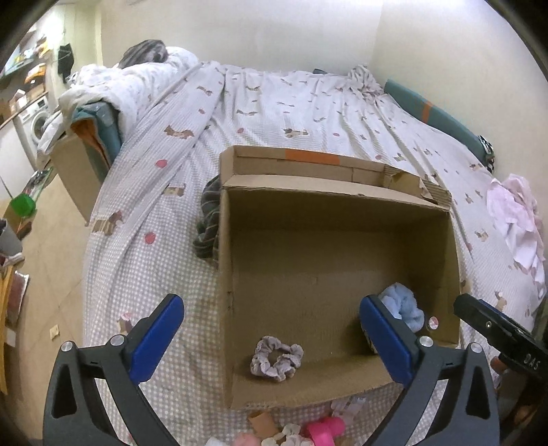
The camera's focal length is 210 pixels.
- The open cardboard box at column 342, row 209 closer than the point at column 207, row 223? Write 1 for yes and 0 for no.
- 1
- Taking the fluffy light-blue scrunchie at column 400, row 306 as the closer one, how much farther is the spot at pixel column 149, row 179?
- 12.1 centimeters
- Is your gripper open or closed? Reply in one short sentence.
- My gripper is open.
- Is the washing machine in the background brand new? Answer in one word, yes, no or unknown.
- Unknown
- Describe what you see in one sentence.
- An open cardboard box with a couple of scrunchies inside sits on a bed with a patterned white sheet, with more small items in front of it and black gripper parts at the bottom of the view.
